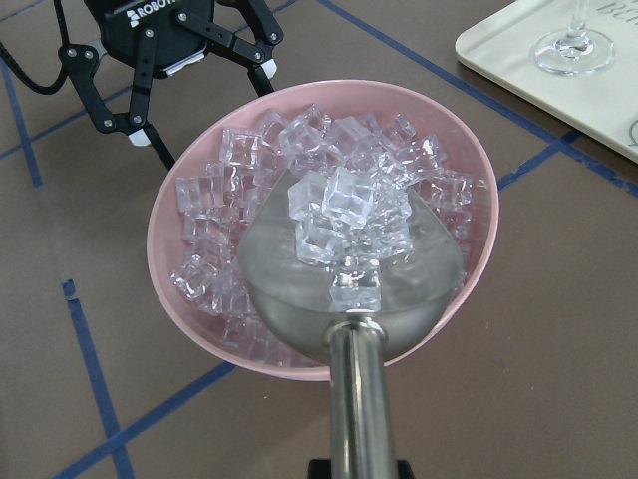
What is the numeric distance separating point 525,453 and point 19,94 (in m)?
0.70

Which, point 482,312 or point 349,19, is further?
point 349,19

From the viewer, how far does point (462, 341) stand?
0.978 ft

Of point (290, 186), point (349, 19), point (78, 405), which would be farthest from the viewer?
point (349, 19)

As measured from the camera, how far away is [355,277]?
148mm

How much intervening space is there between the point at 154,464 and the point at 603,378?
0.919 feet

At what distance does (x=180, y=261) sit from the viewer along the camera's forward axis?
0.964 ft

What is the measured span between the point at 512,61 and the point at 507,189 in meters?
0.16

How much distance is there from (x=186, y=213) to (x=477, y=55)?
33.2cm

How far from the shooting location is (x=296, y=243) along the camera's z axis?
15.9 cm

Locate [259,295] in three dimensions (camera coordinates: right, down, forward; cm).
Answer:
(-2.0, 1.9, 15.2)

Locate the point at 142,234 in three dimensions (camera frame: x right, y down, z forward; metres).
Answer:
(-0.161, -0.004, 0.416)

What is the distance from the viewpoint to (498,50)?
45.4 cm

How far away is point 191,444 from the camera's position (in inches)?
11.68

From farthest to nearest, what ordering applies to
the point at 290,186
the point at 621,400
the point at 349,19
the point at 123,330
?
the point at 349,19
the point at 123,330
the point at 621,400
the point at 290,186

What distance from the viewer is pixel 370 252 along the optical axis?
15.5 centimetres

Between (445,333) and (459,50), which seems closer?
(445,333)

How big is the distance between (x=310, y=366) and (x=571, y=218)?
0.23 metres

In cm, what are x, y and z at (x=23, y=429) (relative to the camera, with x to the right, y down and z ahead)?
(-21.2, 13.7, 32.8)

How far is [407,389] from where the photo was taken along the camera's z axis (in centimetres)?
28.8

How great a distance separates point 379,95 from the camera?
313 millimetres

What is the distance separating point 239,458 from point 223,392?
1.75 inches

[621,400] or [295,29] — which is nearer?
[621,400]
